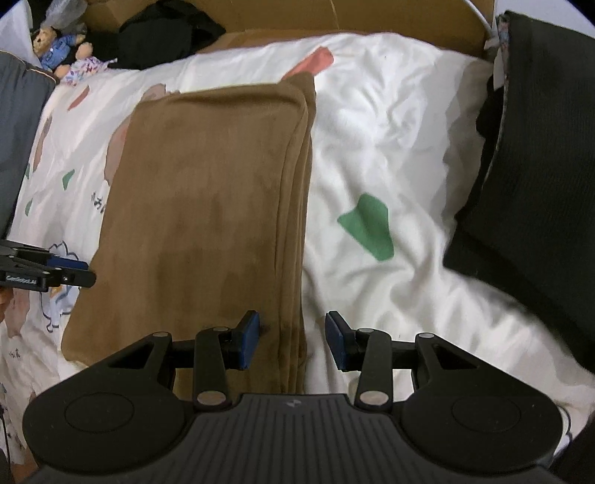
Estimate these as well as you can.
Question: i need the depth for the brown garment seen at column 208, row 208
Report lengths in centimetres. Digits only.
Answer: 21.4

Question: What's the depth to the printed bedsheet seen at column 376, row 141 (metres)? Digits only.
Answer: 0.234

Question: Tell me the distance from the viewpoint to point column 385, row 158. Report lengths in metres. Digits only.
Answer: 0.226

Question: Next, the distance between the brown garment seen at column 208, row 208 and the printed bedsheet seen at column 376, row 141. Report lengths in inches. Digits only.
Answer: 6.3

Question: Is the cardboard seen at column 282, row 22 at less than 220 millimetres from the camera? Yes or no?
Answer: no

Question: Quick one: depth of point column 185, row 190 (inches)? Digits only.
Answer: 9.0

